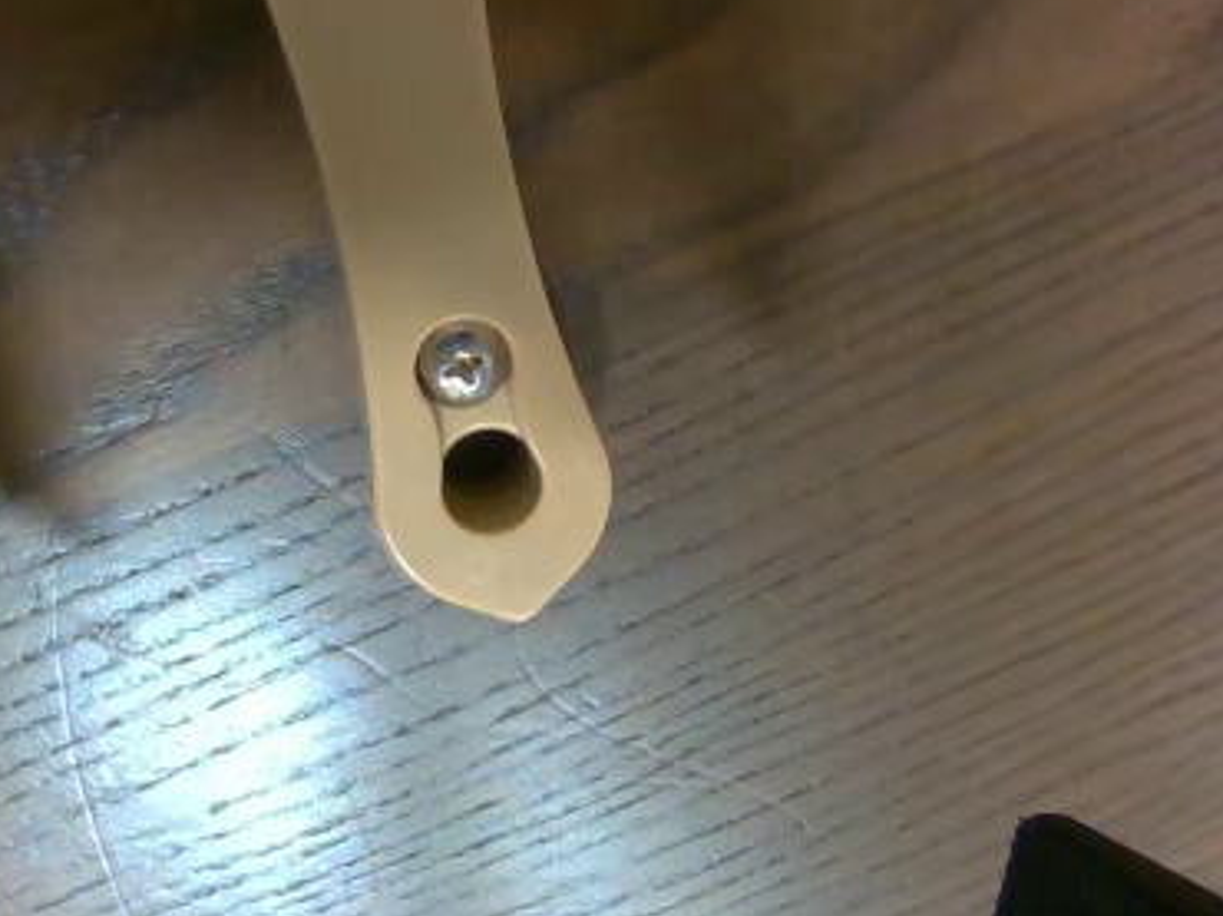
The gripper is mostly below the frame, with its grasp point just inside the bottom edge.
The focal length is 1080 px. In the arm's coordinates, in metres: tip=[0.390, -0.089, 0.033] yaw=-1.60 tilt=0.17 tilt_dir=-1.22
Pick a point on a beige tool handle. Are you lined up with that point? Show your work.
Beige tool handle: at (494, 484)
Going straight down, the gripper lands at: (424, 663)
Offset right in the image ≈ 0.006 m
Offset up in the image ≈ 0.028 m
Image right, in the arm's axes = (cos(yaw), sin(yaw)) = (cos(-1.60), sin(-1.60)) = (-0.029, -1.000)
Image up, in the arm's axes = (-sin(yaw), cos(yaw)) = (1.000, -0.029)
Move = offset right × image right + offset up × image up = 0.006 × (-0.029, -1.000) + 0.028 × (1.000, -0.029) = (0.028, -0.007) m
Goal = tip + move = (0.390, -0.089) + (0.028, -0.007) = (0.418, -0.096) m
Distance to move = √(0.028² + (-0.007)²) = 0.029 m
Lined up (within 0.02 m)? 0.029 ≥ 0.02, so no
